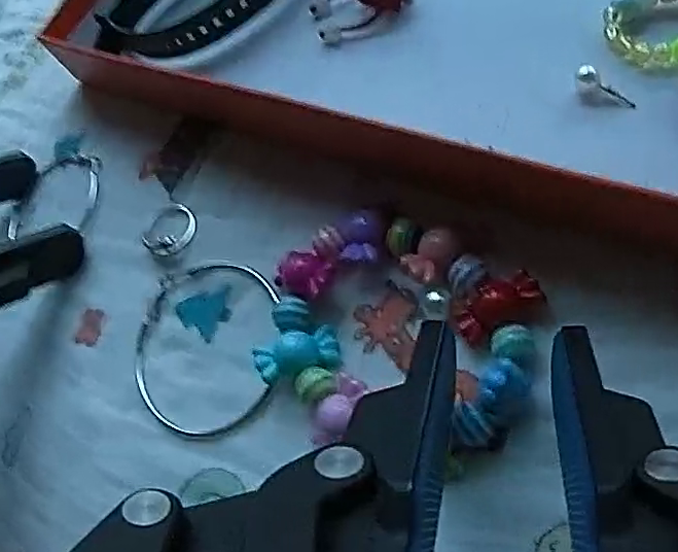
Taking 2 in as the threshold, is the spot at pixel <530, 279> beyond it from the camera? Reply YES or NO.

YES

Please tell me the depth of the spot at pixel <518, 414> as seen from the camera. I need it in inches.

5.2 in

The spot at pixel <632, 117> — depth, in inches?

5.8 in

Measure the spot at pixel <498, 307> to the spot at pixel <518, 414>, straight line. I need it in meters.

0.024 m

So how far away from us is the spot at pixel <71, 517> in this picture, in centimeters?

16.8 cm

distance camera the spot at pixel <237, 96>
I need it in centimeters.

16.6 cm

